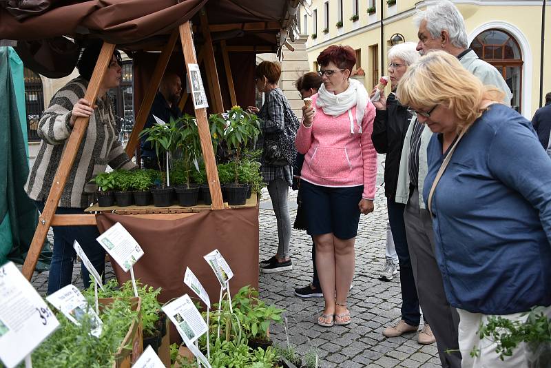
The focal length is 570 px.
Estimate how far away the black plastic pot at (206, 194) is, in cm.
320.1
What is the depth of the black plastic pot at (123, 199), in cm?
314.3
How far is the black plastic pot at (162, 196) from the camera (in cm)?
313.3
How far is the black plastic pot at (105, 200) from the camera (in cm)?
313.9
